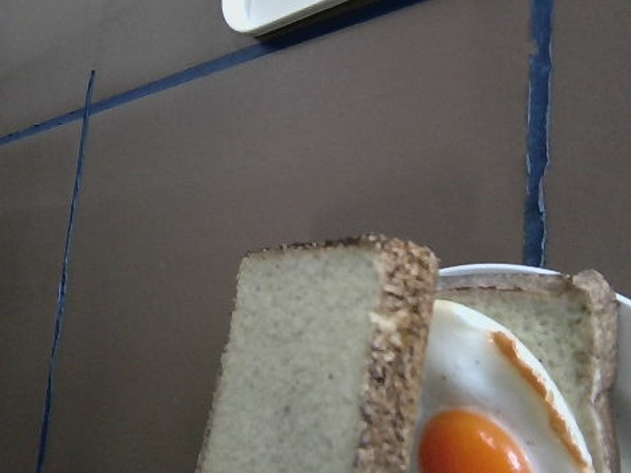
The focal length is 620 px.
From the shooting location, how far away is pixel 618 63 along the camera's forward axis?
0.246 meters

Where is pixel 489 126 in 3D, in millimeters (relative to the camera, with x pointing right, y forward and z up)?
(78, 278, 49)

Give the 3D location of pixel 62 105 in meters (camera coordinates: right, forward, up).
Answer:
(-0.239, 0.581, 0.124)

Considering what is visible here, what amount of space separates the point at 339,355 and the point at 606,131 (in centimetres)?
15.9

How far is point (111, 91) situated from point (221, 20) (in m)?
0.143

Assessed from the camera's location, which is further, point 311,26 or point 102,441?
point 102,441

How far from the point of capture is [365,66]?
13.13 inches

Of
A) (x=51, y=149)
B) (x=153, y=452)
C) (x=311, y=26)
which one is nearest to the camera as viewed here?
(x=311, y=26)

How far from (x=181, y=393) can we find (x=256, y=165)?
0.498 feet

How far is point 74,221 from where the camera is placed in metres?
0.526

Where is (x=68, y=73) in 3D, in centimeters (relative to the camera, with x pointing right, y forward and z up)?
(-23.4, 58.4, 15.5)

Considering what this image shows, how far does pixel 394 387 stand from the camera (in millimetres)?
146

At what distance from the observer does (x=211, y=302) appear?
38.6 cm

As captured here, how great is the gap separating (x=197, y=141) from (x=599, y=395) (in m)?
0.310

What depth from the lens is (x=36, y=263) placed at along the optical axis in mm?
560

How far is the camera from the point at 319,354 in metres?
0.155

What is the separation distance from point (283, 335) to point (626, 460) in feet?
0.413

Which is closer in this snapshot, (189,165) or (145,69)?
(189,165)

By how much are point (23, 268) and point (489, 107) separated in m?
0.470

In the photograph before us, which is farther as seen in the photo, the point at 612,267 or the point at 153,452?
the point at 153,452

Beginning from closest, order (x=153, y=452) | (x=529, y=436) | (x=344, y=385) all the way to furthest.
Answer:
(x=344, y=385), (x=529, y=436), (x=153, y=452)

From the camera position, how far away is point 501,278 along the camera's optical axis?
0.681ft

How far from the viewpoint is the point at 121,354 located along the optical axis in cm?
44.5
